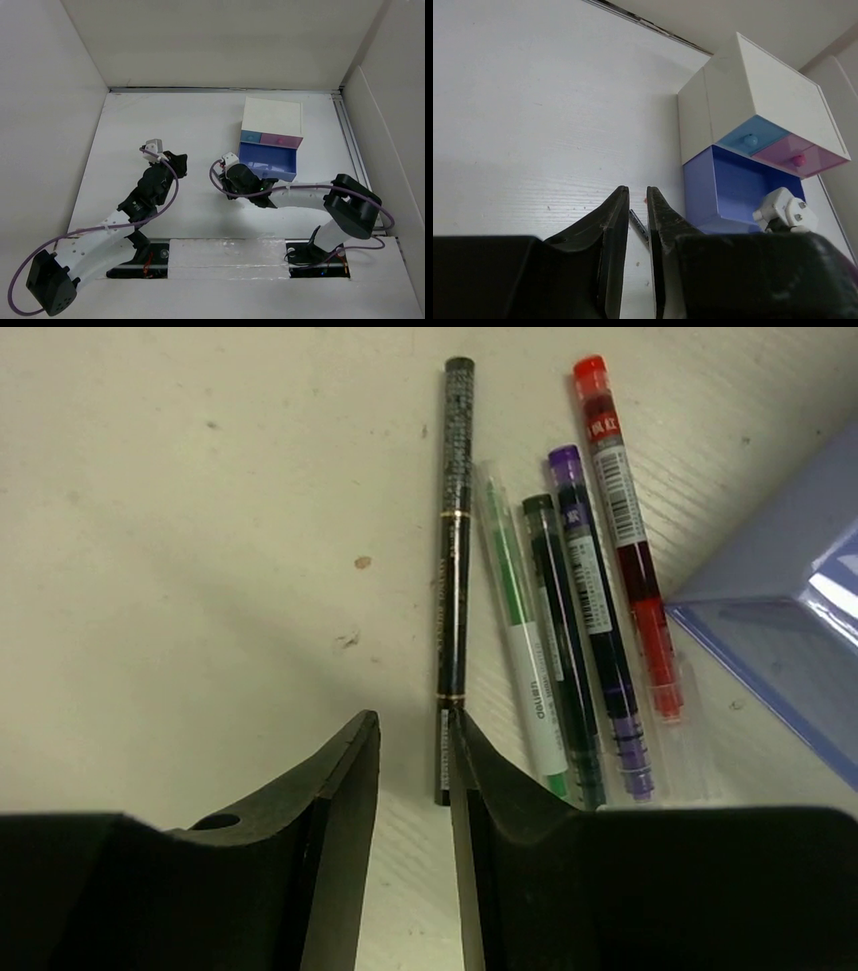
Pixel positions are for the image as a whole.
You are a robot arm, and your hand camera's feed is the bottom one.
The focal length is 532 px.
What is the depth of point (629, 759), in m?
0.17
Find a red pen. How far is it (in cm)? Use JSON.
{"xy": [629, 555], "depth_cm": 16.2}
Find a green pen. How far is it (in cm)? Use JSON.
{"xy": [516, 636], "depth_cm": 17.0}
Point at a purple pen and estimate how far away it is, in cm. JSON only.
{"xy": [600, 636], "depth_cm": 16.4}
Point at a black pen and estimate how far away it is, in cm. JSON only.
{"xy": [454, 569], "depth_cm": 16.7}
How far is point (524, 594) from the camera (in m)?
0.17
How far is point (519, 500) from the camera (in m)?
0.17
